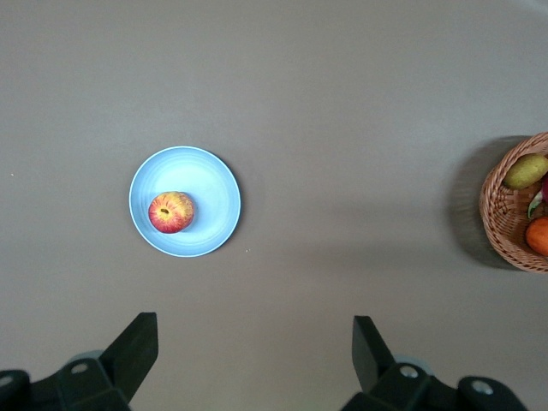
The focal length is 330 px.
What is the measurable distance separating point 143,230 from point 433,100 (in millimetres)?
573

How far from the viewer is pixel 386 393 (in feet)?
0.30

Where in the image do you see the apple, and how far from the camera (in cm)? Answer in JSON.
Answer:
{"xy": [171, 213], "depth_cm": 54.9}

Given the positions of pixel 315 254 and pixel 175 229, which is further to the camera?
pixel 315 254

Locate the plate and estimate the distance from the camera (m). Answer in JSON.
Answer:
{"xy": [214, 193], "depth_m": 0.607}

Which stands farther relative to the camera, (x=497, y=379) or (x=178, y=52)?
(x=497, y=379)

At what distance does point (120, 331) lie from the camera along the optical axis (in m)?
0.65

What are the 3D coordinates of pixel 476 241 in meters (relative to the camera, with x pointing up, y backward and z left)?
(-0.062, -0.625, -0.379)

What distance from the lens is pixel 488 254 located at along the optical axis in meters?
0.63

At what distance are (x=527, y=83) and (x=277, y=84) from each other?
444 millimetres

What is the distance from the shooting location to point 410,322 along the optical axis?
2.117 ft

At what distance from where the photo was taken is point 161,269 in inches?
24.80

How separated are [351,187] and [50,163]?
553 millimetres

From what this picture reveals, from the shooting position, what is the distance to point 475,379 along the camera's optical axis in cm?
10.0

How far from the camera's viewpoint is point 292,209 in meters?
0.62

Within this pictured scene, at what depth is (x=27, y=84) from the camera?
584 mm

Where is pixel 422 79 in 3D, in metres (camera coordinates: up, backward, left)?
(0.231, -0.585, -0.259)

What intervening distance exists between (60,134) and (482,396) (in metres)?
0.70

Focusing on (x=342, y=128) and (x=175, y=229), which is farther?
(x=342, y=128)
